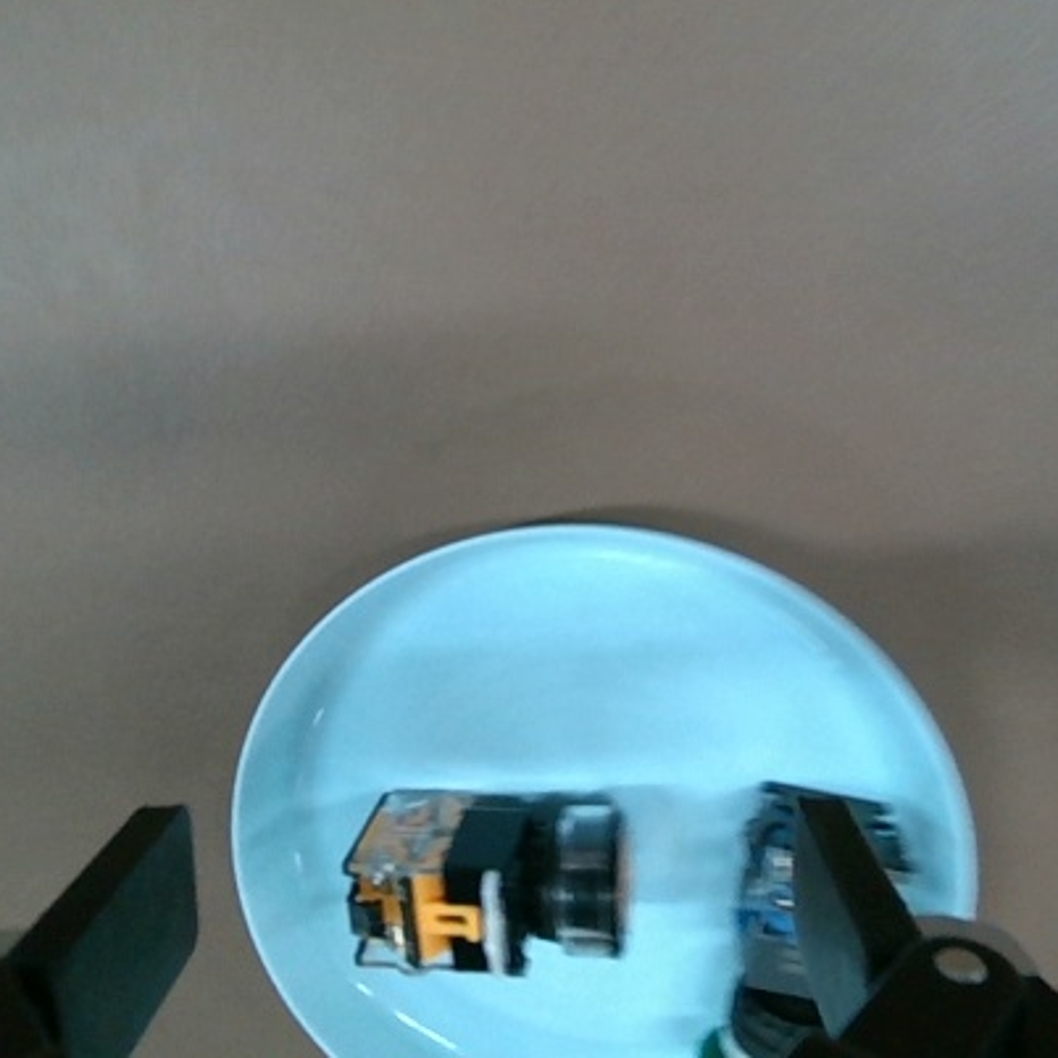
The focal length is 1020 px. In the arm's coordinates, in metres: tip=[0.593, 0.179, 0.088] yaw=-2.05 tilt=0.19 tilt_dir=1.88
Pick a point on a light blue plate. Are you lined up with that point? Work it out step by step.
Light blue plate: at (651, 669)
Where the gripper would land: (572, 604)
Offset right in the picture: about 0.019 m
Offset up in the picture: about -0.017 m
Picture right, in the arm's axes = (cos(yaw), sin(yaw)) = (cos(-2.05), sin(-2.05)) = (-0.461, -0.887)
Picture up, in the arm's axes = (-sin(yaw), cos(yaw)) = (0.887, -0.461)
Move = offset right * picture right + offset up * picture up = 0.019 * (-0.461, -0.887) + (-0.017) * (0.887, -0.461) = (-0.024, -0.009) m
Target = tip + move = (0.593, 0.179) + (-0.024, -0.009) = (0.569, 0.170) m
Length of the move = sqrt((-0.024)^2 + (-0.009)^2) = 0.026 m
Lined up (within 0.02 m)? 0.026 >= 0.02, so no
